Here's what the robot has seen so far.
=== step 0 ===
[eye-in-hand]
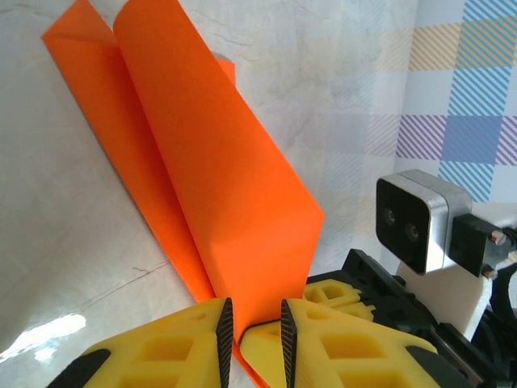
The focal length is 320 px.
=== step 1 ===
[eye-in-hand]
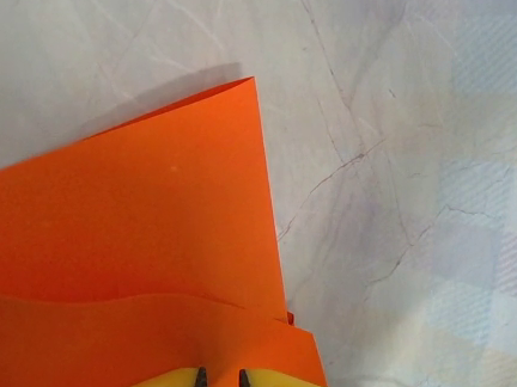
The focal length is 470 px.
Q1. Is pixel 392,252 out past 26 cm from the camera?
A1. no

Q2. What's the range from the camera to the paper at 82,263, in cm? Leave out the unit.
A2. 6.8

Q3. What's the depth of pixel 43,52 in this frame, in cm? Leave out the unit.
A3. 6.1

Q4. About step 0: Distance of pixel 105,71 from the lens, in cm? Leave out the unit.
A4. 8.9

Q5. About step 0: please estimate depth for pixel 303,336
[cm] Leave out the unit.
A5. 6.8

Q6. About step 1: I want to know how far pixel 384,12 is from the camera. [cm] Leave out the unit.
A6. 13.2

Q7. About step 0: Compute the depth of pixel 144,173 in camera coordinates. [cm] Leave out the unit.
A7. 10.6

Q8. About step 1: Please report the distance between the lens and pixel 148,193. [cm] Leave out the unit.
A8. 7.6

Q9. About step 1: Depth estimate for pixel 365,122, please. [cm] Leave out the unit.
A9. 13.4

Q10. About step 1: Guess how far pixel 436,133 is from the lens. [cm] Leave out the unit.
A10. 17.7

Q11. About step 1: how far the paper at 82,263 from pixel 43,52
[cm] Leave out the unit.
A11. 3.0

